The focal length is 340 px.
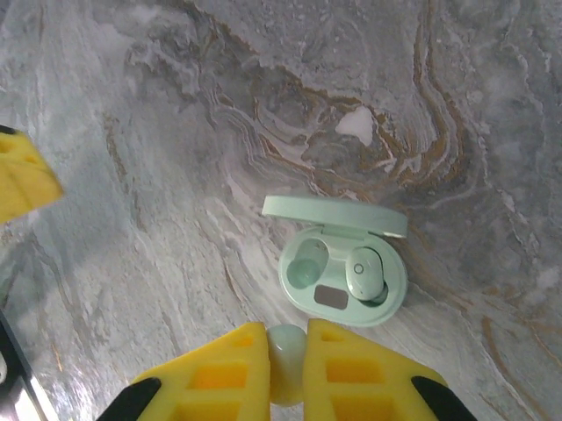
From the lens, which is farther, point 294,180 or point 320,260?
point 294,180

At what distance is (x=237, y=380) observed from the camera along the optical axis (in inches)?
2.69

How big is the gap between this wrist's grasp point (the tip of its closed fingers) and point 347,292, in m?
0.060

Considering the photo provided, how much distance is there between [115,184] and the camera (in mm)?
271

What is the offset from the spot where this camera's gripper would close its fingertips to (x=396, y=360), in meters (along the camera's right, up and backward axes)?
(0.022, 0.005, 0.024)

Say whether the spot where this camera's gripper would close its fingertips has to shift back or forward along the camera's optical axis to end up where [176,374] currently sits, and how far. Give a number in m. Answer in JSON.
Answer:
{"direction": "back", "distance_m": 0.028}

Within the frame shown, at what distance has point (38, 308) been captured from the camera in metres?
0.300

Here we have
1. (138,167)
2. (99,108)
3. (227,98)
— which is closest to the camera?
(227,98)

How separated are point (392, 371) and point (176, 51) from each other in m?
0.267

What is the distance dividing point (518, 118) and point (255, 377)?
0.481 ft

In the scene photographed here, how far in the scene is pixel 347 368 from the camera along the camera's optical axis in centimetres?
7.2

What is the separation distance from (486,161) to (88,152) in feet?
0.987

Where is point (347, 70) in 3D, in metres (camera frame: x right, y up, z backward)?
(0.035, 0.076, -0.184)

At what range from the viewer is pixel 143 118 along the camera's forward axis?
0.873 feet

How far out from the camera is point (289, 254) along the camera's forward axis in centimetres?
16.5

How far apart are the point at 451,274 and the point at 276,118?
12.5cm

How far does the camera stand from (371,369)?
0.071 meters

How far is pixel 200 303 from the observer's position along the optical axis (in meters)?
0.210

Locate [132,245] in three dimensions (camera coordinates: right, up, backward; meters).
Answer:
(-0.110, -0.025, -0.250)

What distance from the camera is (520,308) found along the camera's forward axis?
0.431 ft

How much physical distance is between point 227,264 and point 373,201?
9.3 cm

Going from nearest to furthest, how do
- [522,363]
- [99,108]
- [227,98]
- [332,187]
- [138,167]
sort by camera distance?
[522,363]
[332,187]
[227,98]
[138,167]
[99,108]

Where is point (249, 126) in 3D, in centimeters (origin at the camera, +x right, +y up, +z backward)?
(-2.0, 5.2, -21.2)

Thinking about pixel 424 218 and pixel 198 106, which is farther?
pixel 198 106

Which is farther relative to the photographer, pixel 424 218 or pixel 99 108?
pixel 99 108

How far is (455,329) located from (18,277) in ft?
1.227

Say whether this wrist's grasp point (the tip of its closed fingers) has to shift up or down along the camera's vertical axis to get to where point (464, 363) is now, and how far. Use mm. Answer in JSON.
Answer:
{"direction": "down", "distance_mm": 27}
